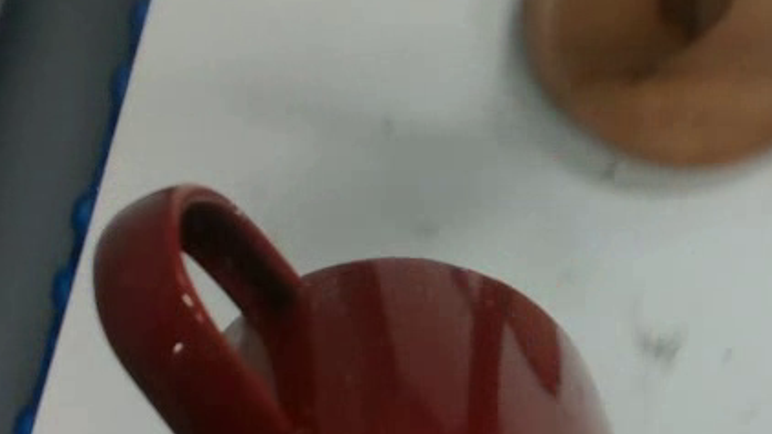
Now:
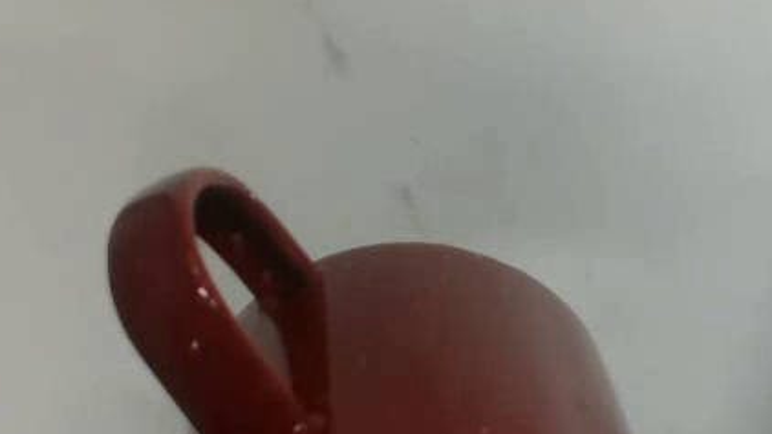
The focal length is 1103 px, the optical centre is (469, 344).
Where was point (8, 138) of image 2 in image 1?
out of view
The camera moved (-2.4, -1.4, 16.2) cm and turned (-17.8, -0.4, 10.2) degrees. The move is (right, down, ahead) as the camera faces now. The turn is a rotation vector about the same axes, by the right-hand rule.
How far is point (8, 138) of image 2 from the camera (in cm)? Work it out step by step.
Match in image 1: out of view, so can't triangulate
Depth by eye ≈ 33.1 cm
